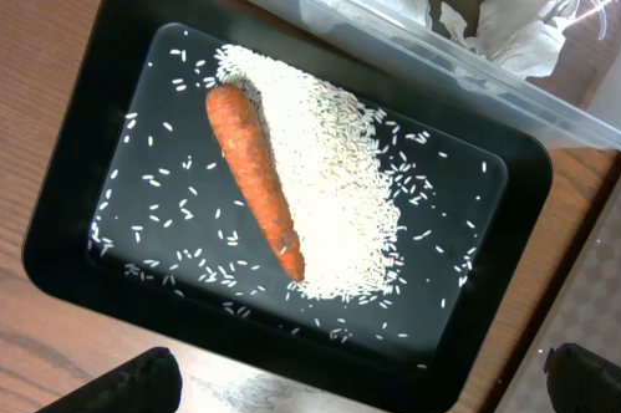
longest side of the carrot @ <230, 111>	0.128 m.
